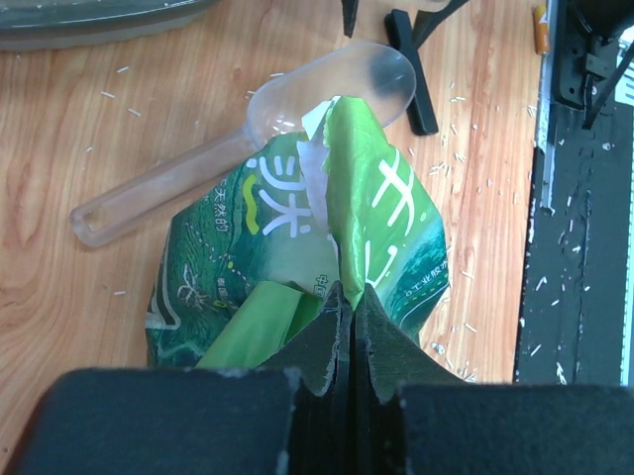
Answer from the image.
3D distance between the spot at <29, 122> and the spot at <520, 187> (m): 0.361
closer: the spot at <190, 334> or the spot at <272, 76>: spot at <190, 334>
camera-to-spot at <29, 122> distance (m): 0.267
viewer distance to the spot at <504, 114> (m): 0.363
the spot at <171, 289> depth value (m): 0.192
